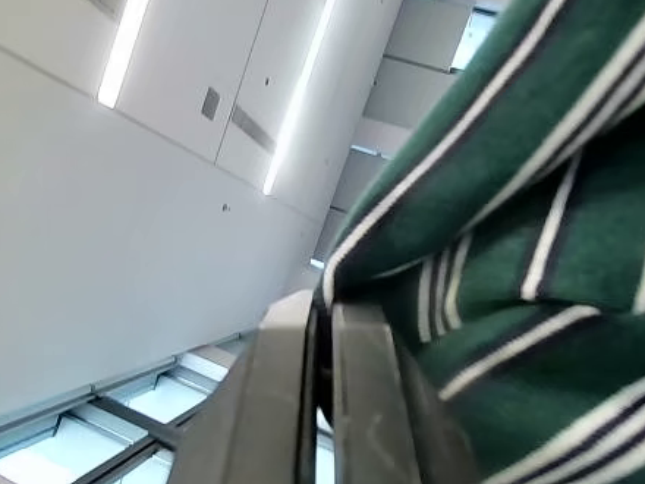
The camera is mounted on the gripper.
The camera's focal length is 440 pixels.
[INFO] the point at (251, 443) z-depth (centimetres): 6.0
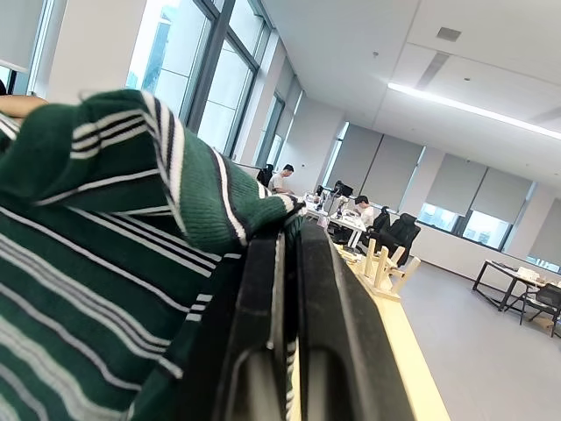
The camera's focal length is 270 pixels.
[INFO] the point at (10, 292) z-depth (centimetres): 11.0
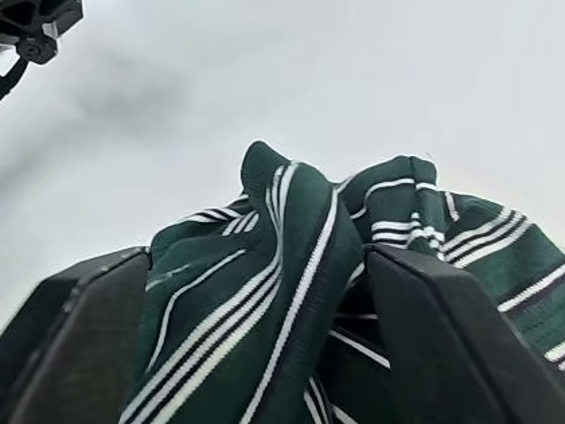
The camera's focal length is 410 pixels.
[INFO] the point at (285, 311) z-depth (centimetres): 10.4
